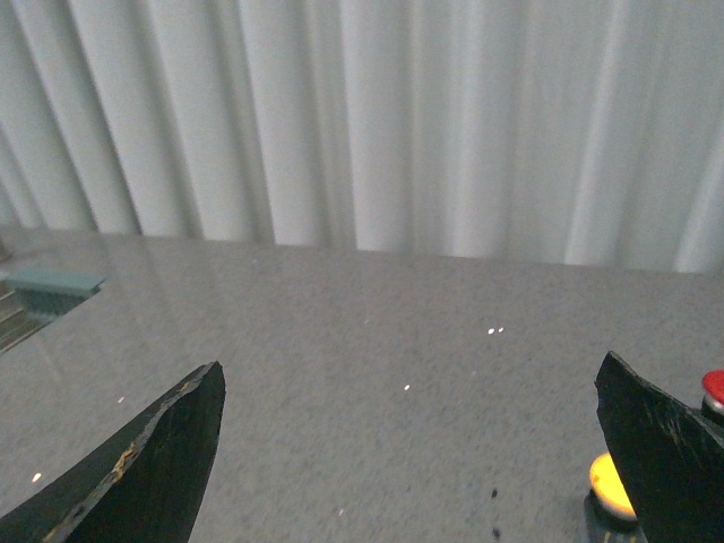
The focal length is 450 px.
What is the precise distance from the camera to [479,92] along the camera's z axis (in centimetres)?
57.9

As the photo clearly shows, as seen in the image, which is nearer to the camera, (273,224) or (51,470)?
(51,470)

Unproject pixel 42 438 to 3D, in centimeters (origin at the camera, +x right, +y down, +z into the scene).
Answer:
(-30.1, 15.1, 42.2)

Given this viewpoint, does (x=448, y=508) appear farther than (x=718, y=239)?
No

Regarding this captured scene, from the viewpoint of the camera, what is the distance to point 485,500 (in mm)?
328

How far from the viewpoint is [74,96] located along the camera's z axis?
2.339ft

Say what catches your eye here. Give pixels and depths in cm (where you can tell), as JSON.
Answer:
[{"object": "grey-green box", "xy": [52, 286]}, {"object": "red cap", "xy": [713, 386], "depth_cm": 31.0}]

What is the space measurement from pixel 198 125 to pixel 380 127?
11.25 inches

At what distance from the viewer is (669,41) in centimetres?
50.5

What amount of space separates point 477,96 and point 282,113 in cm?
27.6

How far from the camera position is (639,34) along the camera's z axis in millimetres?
509

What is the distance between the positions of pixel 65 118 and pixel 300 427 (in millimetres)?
669

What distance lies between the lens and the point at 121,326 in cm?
57.9

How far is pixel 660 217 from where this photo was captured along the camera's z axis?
23.62 inches

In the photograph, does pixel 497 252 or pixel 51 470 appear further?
pixel 497 252

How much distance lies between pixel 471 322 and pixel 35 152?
785 millimetres

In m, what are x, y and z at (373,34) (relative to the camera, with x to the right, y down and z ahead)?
(0.015, -0.308, 0.567)

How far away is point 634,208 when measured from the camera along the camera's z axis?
1.973ft
